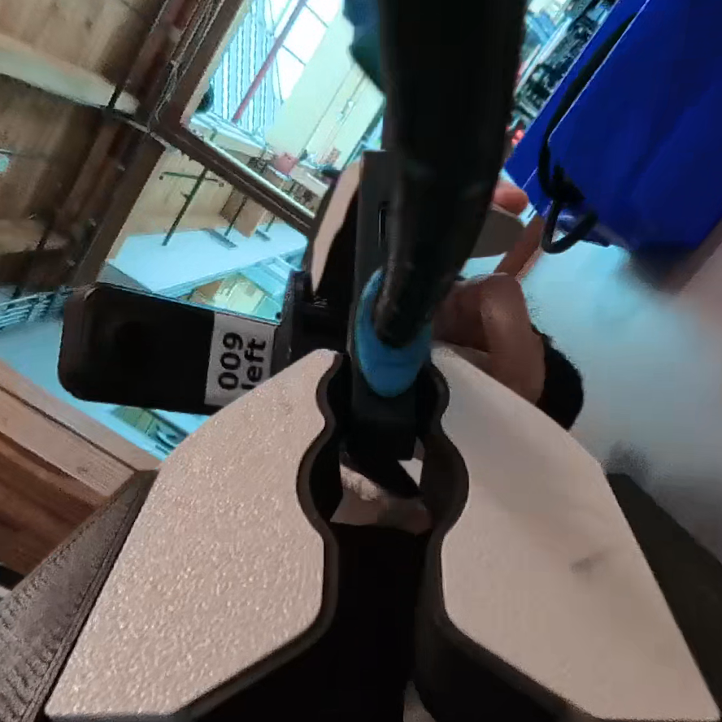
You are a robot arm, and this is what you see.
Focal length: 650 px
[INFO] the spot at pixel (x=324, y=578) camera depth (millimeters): 76
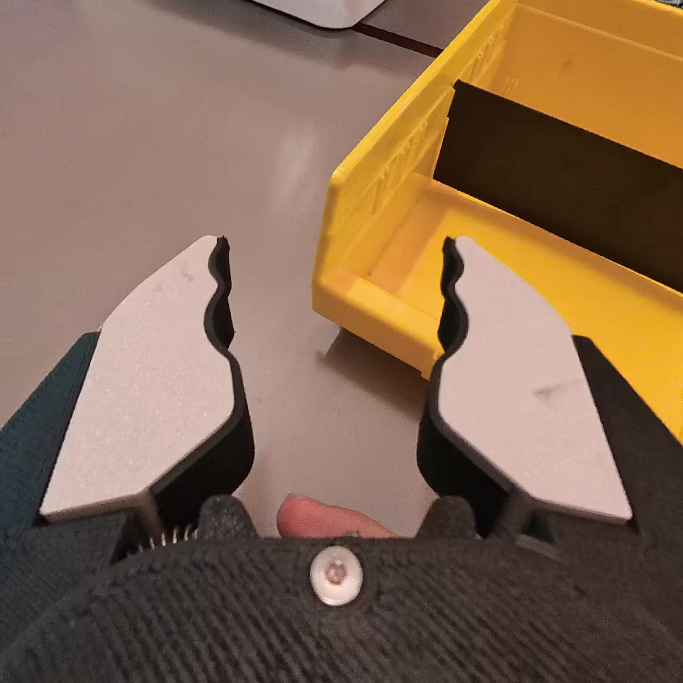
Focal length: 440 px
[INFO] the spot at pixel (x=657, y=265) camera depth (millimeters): 273
